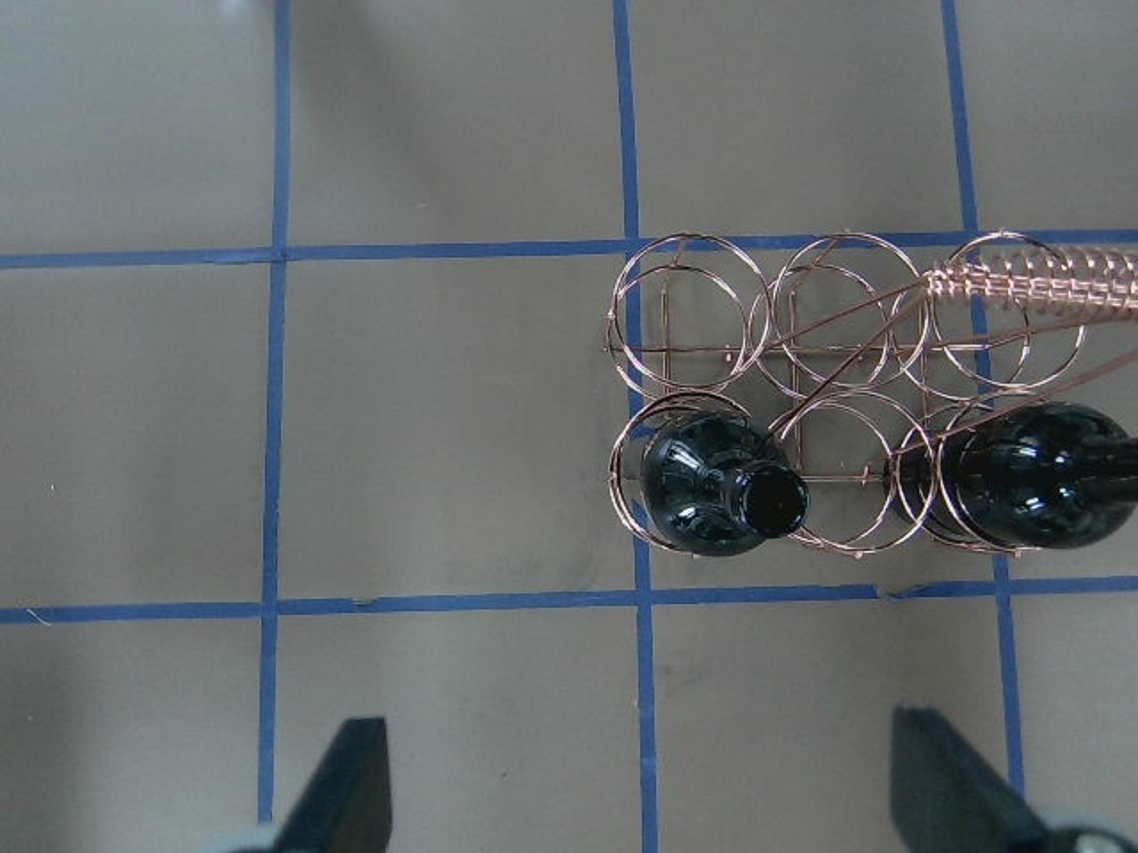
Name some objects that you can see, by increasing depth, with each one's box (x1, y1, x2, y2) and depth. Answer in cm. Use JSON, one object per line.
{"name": "dark glass bottle", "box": [640, 411, 809, 556], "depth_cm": 35.6}
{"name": "dark glass bottle", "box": [900, 403, 1138, 549], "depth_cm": 38.5}

